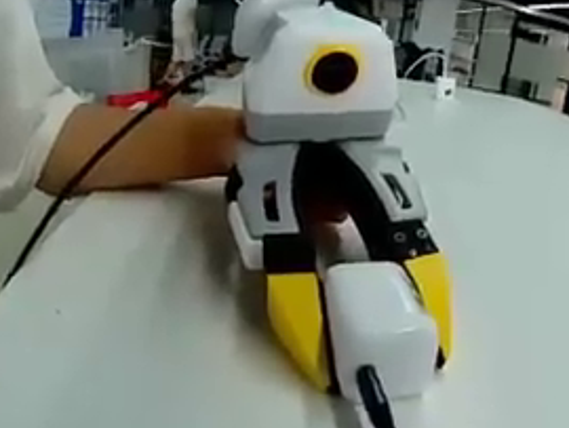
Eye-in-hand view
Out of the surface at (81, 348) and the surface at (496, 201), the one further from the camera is the surface at (496, 201).
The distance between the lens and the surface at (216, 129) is 33 centimeters.
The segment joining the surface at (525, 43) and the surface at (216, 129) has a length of 603 centimeters.
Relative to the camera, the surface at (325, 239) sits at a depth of 29 centimeters.
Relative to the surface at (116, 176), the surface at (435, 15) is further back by 519 centimeters.
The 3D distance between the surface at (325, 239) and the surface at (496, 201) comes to 19 centimeters.
